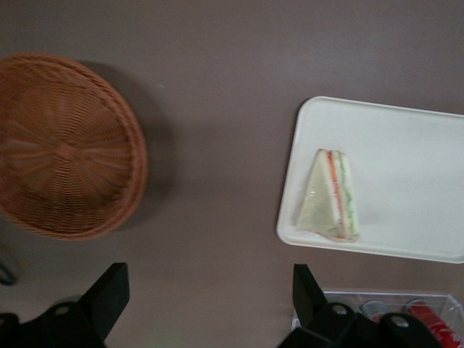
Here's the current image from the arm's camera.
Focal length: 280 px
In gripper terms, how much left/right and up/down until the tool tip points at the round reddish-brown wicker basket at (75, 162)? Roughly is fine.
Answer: Left 0.25 m / up 0.03 m.
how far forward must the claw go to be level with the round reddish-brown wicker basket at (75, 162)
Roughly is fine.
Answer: 0.32 m.
